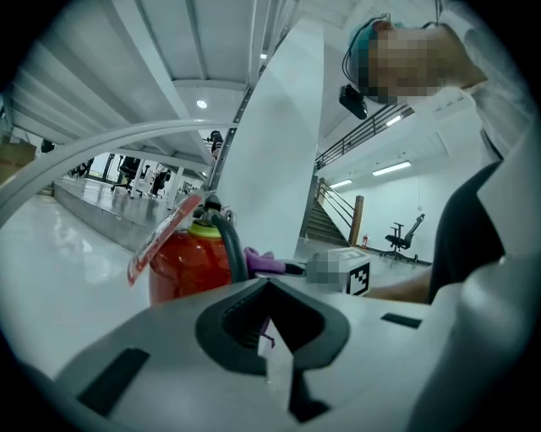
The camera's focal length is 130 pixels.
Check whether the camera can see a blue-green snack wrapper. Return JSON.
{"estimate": false}

